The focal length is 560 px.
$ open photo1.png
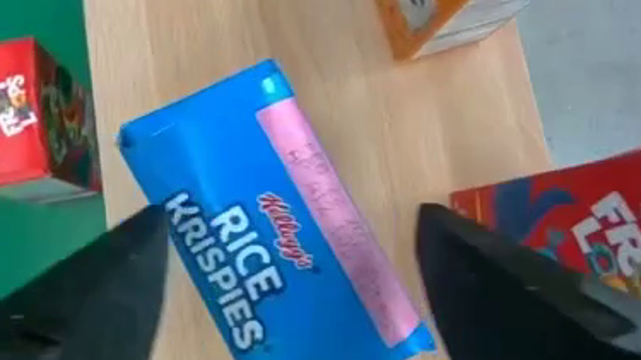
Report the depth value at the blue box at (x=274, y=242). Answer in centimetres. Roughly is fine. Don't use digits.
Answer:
Eleven centimetres
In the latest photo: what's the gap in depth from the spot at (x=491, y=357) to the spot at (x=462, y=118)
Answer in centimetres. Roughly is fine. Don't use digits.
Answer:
Seventeen centimetres
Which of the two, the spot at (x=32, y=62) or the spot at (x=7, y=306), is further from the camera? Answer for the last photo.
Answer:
The spot at (x=32, y=62)
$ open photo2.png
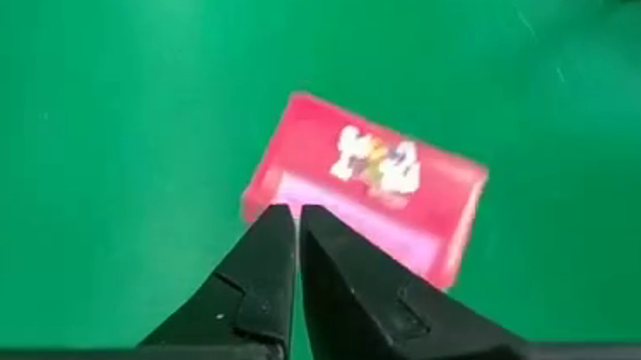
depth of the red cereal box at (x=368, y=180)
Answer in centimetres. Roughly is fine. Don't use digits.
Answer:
Eighteen centimetres
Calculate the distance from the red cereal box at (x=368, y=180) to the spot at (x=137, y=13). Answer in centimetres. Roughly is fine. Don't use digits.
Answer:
Twenty-one centimetres
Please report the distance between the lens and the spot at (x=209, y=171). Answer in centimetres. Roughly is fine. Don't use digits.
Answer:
Thirty centimetres
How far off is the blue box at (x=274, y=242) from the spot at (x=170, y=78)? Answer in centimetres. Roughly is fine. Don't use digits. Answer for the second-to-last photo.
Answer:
Fifteen centimetres
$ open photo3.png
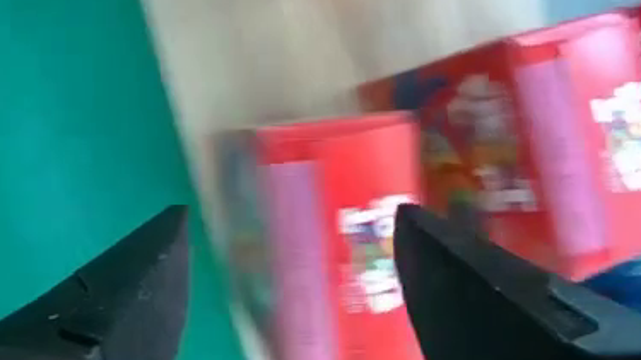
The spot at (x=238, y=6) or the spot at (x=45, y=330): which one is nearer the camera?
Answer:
The spot at (x=45, y=330)
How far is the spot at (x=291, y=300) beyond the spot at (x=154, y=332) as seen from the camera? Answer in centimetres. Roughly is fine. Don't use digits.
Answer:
Seven centimetres
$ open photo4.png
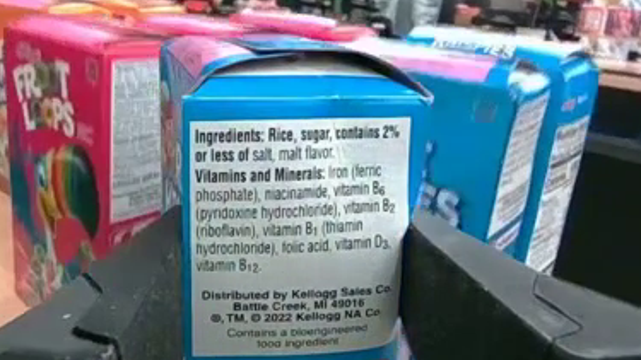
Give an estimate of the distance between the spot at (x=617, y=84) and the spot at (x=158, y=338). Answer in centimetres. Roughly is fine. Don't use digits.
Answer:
Two hundred eighty-six centimetres
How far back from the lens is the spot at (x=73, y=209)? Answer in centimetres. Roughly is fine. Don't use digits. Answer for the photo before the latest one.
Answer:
Thirty-seven centimetres
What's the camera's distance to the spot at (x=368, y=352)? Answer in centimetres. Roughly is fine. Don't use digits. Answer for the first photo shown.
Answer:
Twelve centimetres
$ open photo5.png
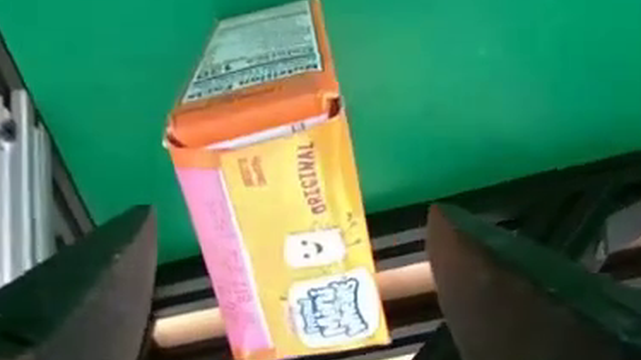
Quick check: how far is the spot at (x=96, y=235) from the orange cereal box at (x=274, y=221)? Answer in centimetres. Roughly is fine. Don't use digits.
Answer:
Five centimetres
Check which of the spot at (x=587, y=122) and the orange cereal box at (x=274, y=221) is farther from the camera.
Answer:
The spot at (x=587, y=122)
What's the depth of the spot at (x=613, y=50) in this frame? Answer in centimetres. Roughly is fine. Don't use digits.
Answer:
Twenty-three centimetres
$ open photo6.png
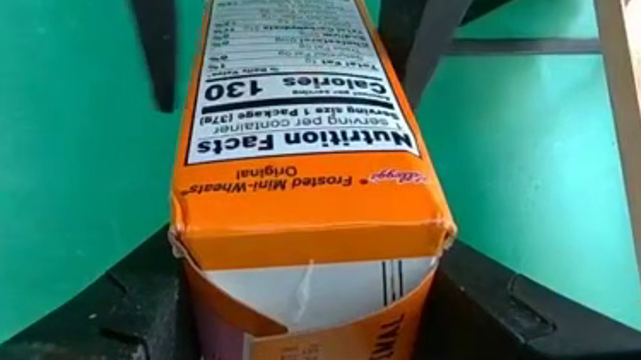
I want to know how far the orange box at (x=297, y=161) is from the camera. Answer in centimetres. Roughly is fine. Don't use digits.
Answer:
Eight centimetres
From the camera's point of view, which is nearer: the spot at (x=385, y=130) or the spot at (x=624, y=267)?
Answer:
The spot at (x=385, y=130)
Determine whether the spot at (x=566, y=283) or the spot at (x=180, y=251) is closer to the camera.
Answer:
The spot at (x=180, y=251)
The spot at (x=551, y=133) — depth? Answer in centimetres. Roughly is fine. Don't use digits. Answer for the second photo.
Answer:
Thirty-three centimetres
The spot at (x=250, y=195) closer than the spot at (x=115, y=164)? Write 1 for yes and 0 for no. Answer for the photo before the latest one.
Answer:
1
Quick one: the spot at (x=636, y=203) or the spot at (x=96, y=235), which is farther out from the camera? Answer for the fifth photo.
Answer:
The spot at (x=636, y=203)
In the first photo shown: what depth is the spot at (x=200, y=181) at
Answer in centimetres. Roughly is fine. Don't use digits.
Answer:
Eleven centimetres
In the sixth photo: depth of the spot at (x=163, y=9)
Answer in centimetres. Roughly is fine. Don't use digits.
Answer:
Ten centimetres
